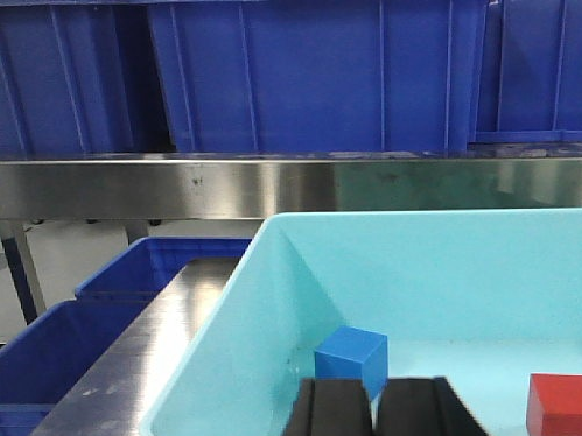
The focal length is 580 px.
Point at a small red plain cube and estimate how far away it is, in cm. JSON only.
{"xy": [569, 403], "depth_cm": 29.6}
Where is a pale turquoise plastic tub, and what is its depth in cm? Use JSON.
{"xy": [489, 274], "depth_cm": 40.6}
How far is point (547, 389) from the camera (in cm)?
30.8
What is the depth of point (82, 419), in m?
0.36
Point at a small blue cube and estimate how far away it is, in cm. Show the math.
Location: (351, 363)
Endpoints: (322, 343), (388, 373)
Apparent size = √((388 − 322)² + (373 − 343)²) = 72 px
Actual size ≈ 4.6 cm
Distance from the camera = focal length × actual size ÷ apparent size = 580 × 4.6 ÷ 72 = 37.1 cm
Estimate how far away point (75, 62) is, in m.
0.56
